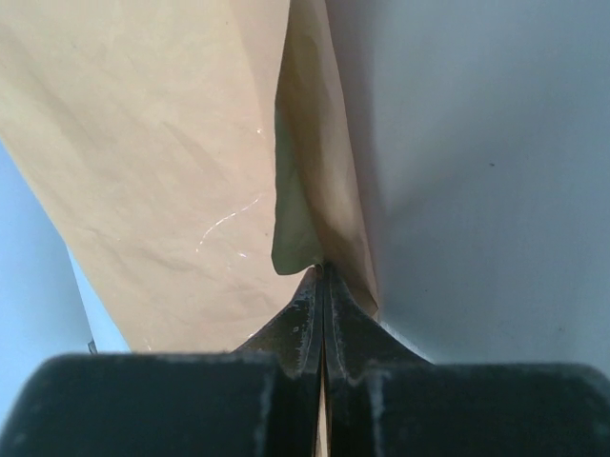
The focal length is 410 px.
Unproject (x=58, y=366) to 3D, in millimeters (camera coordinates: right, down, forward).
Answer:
(-20, 11, 34)

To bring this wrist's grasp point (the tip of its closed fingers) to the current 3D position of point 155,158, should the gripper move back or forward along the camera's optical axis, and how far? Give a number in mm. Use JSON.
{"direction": "forward", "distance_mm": 39}

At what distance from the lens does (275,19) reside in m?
0.123

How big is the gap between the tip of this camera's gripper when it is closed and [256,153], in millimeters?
50

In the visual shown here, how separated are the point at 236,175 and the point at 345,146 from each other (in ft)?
0.173

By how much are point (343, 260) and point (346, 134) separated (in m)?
0.043

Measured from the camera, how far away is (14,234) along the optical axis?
646 mm

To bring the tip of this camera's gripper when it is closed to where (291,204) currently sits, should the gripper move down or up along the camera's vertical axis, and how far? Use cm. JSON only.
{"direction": "up", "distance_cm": 2.5}

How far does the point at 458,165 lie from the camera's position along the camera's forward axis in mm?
100

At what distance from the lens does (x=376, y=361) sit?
0.073 m

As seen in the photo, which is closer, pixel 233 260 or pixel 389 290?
pixel 389 290

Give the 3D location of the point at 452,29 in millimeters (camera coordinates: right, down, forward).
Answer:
(34, -46, 93)

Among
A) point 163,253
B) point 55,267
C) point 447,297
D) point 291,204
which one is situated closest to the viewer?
point 447,297

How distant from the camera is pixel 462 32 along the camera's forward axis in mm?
91

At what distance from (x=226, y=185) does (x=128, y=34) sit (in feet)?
0.244

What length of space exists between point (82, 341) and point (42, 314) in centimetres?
8.4

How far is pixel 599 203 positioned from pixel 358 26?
7.6cm

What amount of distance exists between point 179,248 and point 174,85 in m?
0.075

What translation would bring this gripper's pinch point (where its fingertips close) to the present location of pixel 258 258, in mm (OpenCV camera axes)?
(-26, -5, 21)

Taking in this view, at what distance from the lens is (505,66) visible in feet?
0.280

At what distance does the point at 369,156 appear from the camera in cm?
12.2

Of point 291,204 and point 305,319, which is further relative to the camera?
point 291,204

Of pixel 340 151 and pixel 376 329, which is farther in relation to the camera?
pixel 340 151

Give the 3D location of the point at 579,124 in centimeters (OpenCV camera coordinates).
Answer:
(5.4, -2.1, 7.8)

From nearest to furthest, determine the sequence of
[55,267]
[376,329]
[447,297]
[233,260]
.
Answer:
1. [376,329]
2. [447,297]
3. [233,260]
4. [55,267]

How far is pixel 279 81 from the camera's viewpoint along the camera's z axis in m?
0.131

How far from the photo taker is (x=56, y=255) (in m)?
0.688
